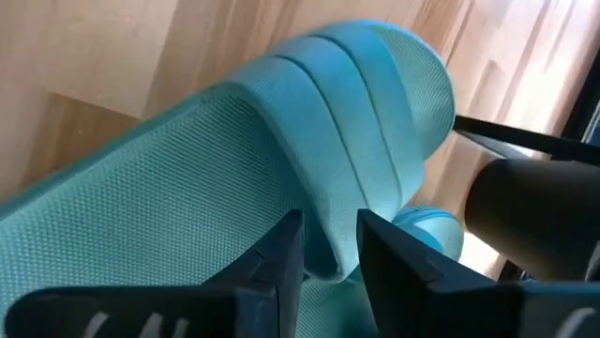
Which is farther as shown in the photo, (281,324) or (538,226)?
(538,226)

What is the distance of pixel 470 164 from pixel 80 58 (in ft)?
0.92

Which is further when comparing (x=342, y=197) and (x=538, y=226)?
(x=538, y=226)

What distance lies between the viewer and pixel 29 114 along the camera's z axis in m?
0.11

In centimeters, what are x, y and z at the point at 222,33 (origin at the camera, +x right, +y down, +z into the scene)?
(-3.8, -6.3, 14.0)

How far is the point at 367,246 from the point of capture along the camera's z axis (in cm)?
9.3

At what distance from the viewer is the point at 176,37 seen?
0.13m

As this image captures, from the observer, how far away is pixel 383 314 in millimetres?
81

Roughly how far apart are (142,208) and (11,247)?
0.130 feet

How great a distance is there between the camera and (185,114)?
119 mm

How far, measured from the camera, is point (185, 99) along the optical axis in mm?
130

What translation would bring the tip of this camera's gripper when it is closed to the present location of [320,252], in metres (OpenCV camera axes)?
(-0.004, 0.020, 0.034)

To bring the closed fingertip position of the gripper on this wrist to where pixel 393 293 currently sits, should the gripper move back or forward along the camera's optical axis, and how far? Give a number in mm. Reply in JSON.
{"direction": "back", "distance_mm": 35}

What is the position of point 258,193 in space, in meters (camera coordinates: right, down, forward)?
(-0.022, 0.011, 0.139)

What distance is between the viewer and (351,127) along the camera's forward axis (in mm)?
131

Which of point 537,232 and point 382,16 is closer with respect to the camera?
point 382,16

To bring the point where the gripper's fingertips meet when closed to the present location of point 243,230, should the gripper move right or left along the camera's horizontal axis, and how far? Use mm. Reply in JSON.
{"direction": "left", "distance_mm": 39}

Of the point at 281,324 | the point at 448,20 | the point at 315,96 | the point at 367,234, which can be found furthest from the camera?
the point at 448,20

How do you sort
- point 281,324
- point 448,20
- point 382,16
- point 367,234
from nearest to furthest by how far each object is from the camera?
point 281,324 → point 367,234 → point 382,16 → point 448,20

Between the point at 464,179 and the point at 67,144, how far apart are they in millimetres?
281

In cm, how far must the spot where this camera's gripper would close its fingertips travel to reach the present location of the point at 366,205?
3.6

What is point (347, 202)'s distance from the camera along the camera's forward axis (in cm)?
13.5

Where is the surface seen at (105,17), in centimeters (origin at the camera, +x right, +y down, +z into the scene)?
(-7.8, -6.0, 11.8)

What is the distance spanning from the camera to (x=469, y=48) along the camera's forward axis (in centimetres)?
23.1

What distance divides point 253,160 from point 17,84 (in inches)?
3.55

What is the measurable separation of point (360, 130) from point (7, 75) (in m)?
0.13

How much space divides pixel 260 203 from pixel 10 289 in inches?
3.58
